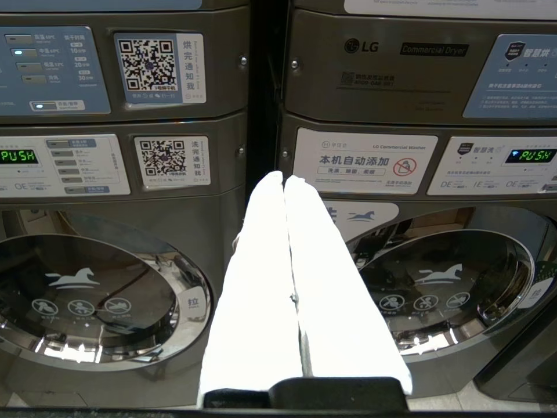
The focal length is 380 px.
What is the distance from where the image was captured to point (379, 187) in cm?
59.1

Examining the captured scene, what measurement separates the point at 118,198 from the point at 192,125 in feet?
0.559

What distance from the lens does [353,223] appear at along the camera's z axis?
642mm

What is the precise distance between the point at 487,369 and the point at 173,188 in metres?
1.148

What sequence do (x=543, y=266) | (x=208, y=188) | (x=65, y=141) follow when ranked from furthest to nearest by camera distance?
(x=543, y=266)
(x=208, y=188)
(x=65, y=141)

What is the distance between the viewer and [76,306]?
752mm

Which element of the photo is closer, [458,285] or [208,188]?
[208,188]

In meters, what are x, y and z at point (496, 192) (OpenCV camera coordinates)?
(0.336, -0.026, 0.618)

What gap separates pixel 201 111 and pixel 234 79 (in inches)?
2.29

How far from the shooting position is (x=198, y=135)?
1.671 ft

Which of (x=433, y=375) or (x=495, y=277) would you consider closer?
(x=495, y=277)

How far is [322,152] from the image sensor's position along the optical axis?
1.779 feet

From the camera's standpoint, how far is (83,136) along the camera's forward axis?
0.477 meters

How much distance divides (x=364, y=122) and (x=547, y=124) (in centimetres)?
24.8

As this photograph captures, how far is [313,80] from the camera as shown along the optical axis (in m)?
0.472

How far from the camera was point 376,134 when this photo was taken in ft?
1.725

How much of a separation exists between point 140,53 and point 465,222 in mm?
571

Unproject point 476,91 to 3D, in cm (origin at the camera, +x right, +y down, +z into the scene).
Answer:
(24.1, -14.5, 49.0)

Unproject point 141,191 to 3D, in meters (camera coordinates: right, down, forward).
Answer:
(-0.205, -0.027, 0.555)

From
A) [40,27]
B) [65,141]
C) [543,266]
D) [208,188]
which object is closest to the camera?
[40,27]

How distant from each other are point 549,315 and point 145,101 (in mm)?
1044

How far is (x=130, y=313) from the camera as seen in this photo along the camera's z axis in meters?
0.783

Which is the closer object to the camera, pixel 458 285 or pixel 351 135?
pixel 351 135
